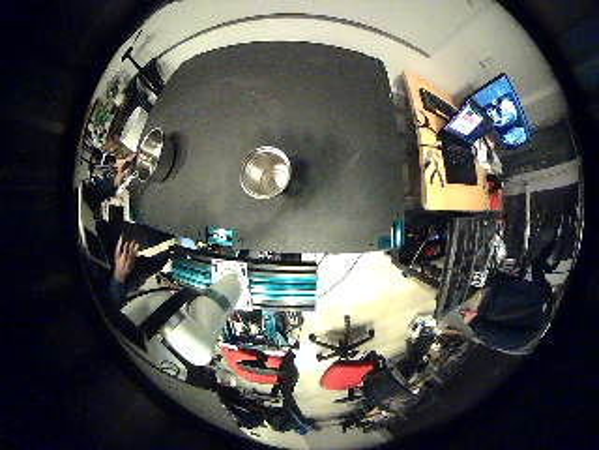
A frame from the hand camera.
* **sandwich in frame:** No.
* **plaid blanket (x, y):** Plaid blanket not found.
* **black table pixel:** (319, 122)
